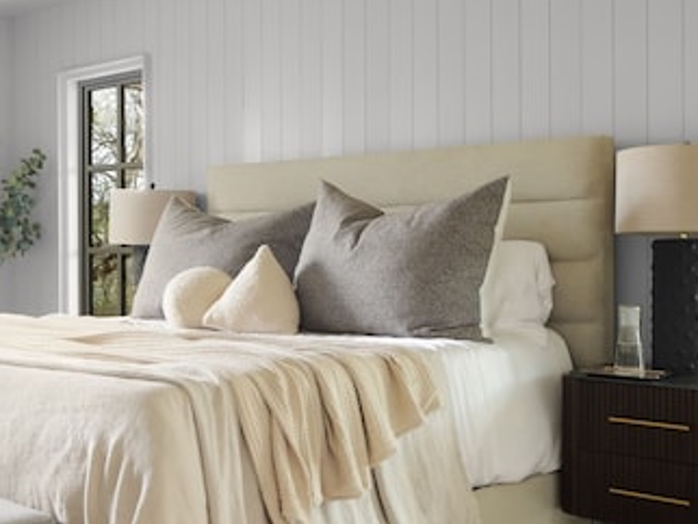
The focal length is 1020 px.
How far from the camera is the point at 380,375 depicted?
8.90ft

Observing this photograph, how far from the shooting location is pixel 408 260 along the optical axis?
3.32 meters

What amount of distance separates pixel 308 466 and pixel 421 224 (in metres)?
1.25

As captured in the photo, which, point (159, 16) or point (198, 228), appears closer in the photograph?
point (198, 228)

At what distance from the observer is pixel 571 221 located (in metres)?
3.76

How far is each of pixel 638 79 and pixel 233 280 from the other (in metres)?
1.65

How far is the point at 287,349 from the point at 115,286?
10.6 feet

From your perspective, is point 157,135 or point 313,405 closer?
point 313,405

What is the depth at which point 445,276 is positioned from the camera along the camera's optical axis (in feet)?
10.8

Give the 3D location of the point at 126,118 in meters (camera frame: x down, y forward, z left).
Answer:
(-0.82, 5.67, 1.26)

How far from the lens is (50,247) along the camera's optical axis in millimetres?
6022

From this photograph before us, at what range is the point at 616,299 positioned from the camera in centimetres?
385

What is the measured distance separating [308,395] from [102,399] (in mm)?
516

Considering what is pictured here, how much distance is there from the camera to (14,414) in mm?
2353

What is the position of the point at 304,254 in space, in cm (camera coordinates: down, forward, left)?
(-3, 367, 16)

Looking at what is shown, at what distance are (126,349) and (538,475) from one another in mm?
1394

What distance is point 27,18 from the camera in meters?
6.13

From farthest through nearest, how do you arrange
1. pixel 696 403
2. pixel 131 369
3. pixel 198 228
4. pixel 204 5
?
pixel 204 5 → pixel 198 228 → pixel 696 403 → pixel 131 369

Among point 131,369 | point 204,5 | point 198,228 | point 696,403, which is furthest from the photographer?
point 204,5

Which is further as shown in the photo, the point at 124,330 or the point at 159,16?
the point at 159,16

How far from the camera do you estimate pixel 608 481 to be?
10.8 ft

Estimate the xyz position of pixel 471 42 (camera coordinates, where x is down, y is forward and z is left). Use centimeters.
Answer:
(-89, 418, -49)

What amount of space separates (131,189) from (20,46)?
4.82ft
